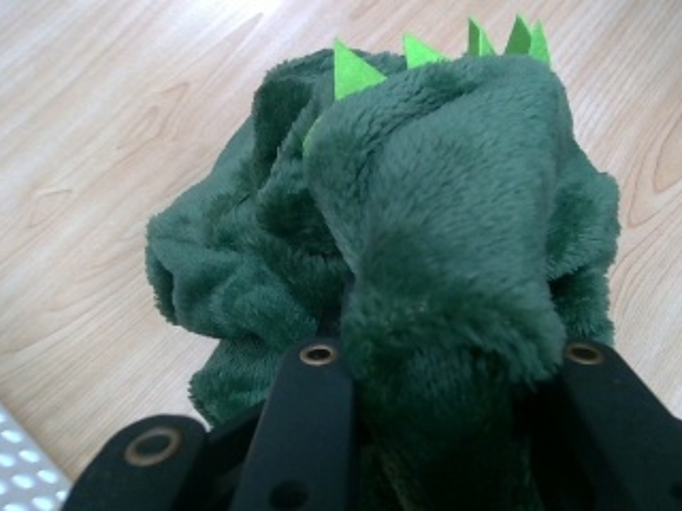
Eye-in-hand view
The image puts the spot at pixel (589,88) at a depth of 27.5 cm.
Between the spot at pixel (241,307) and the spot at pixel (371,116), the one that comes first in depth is the spot at pixel (371,116).
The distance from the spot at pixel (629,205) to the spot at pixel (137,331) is 28.3 cm.
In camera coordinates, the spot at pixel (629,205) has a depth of 25.0 cm.
